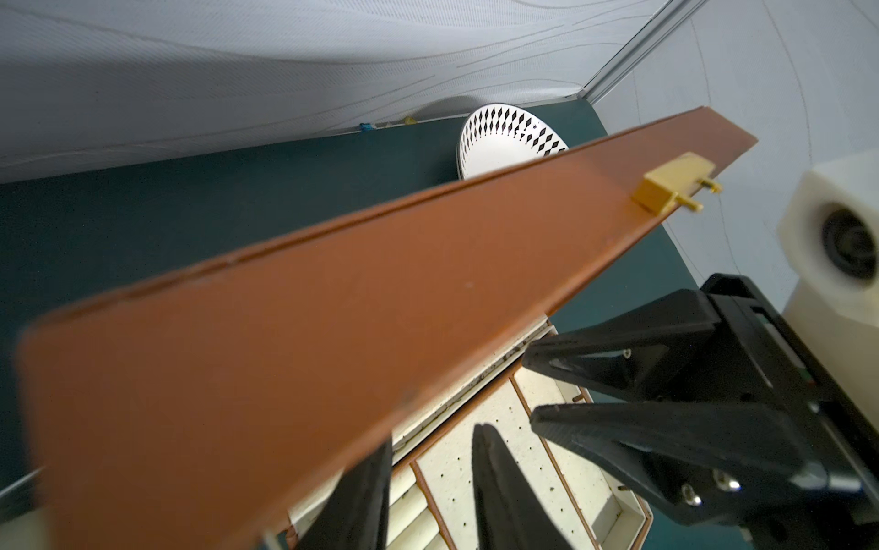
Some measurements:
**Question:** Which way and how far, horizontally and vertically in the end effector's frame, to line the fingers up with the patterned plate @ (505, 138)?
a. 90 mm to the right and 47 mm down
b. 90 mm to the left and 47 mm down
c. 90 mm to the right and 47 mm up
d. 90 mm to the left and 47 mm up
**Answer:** c

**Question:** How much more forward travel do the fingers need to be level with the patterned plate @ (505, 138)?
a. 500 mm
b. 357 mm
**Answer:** b

